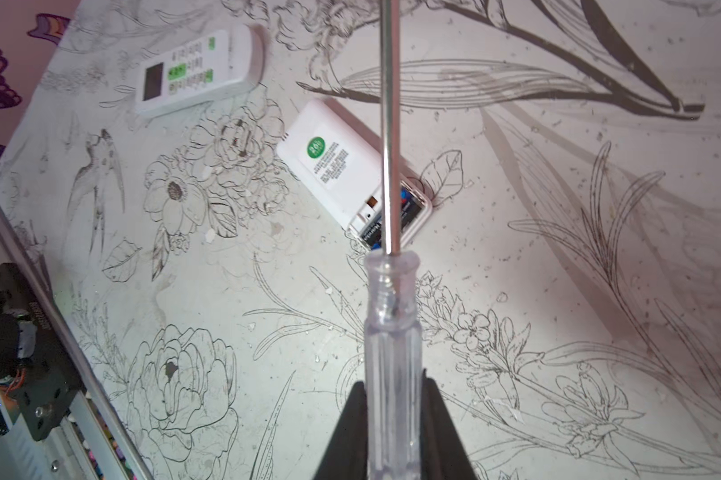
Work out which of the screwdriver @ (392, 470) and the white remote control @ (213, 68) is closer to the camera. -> the screwdriver
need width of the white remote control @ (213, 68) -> 5.8 cm
